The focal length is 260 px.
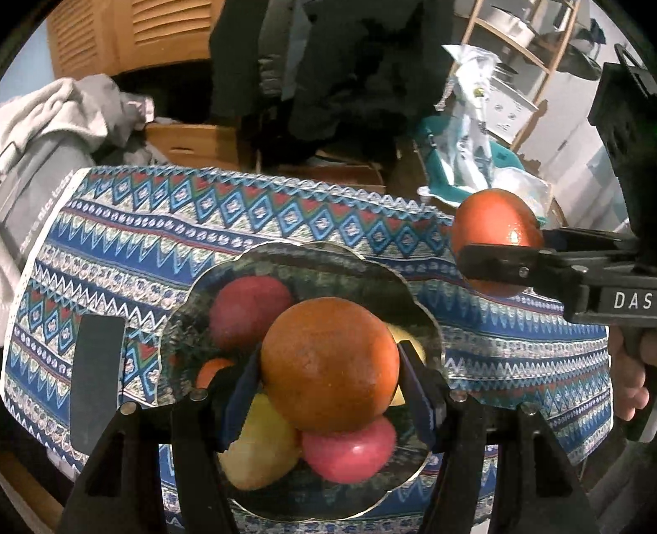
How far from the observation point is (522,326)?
0.975 feet

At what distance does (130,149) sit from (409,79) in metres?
0.732

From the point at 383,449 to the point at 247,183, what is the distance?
307 mm

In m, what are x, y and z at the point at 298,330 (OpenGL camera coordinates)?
(-0.011, -0.024, -0.095)

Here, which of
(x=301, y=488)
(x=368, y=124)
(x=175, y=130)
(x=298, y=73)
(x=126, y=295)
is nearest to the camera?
(x=301, y=488)

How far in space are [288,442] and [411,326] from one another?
0.464 feet

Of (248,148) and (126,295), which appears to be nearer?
(126,295)

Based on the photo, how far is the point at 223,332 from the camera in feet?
0.599

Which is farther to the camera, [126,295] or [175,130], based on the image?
[175,130]

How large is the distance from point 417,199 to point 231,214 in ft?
1.225

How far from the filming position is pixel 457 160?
1.552 ft

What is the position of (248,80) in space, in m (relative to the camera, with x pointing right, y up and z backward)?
(-0.153, 0.365, -0.386)

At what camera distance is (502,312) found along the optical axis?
29.6 cm

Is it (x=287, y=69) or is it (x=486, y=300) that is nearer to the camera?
(x=486, y=300)

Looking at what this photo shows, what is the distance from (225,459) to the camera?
0.437 feet

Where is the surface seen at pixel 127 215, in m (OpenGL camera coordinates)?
(-0.258, 0.069, -0.251)

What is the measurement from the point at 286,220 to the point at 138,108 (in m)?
0.633

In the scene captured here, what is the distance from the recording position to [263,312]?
0.621ft

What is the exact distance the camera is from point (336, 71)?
0.341 meters

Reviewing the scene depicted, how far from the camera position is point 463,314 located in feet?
0.861

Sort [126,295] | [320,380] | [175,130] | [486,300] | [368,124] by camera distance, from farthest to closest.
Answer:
[175,130], [368,124], [486,300], [126,295], [320,380]

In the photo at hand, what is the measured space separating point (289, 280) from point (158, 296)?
0.148 m

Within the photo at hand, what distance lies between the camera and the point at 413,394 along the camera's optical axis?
0.273 ft
